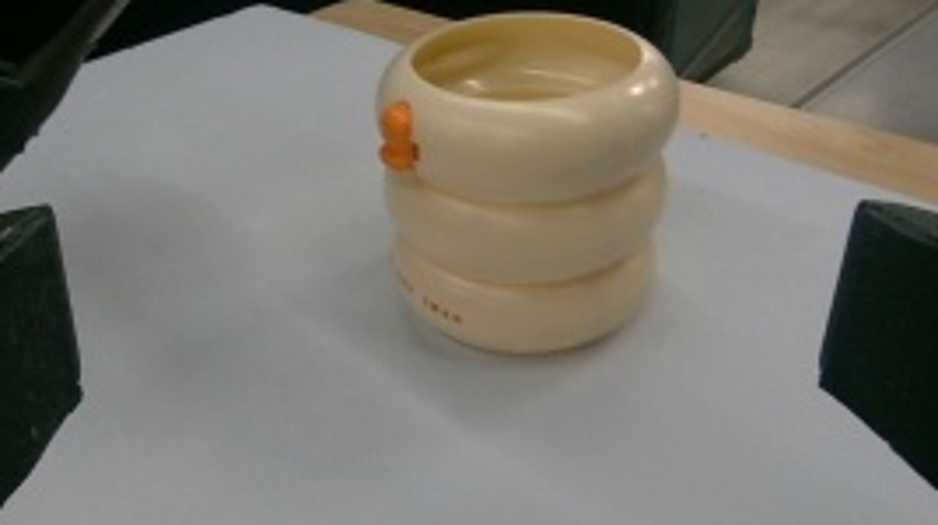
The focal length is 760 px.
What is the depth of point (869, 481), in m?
0.23
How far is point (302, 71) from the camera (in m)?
0.52
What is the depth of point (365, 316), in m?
0.30
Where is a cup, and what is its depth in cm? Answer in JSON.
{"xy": [530, 176], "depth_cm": 23.1}
